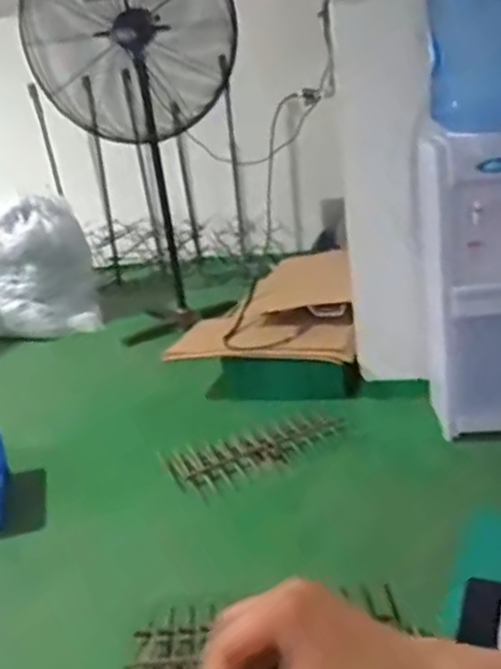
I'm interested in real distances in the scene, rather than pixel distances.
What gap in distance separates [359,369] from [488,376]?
36.3cm

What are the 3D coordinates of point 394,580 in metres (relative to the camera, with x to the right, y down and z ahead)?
(0.335, 0.572, 1.661)

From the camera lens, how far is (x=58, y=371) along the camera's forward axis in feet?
6.97

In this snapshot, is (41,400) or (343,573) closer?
(343,573)

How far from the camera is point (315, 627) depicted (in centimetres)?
37.8

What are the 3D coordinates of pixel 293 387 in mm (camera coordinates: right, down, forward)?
(122, 151, 2021)

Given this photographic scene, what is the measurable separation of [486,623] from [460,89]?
1151 millimetres

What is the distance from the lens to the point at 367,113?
1724mm

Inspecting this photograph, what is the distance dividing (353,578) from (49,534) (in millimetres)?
741

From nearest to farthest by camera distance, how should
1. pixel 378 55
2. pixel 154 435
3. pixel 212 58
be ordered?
pixel 378 55
pixel 154 435
pixel 212 58

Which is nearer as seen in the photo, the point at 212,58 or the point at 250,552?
the point at 250,552

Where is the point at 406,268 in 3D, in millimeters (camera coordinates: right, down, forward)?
(423, -179, 1921)

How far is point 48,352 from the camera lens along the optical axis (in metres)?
2.21

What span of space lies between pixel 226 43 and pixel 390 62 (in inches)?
34.78

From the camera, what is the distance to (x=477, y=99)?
5.347 feet

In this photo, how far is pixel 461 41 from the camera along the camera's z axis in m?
1.54

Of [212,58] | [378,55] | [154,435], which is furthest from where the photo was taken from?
[212,58]

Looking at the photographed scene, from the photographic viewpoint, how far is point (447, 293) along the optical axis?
1652 mm

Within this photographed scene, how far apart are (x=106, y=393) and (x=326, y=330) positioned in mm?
669

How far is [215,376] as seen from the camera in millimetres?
2074

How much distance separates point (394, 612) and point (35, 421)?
3.830 feet

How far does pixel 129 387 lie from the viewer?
81.96 inches

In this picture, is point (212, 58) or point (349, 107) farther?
point (212, 58)
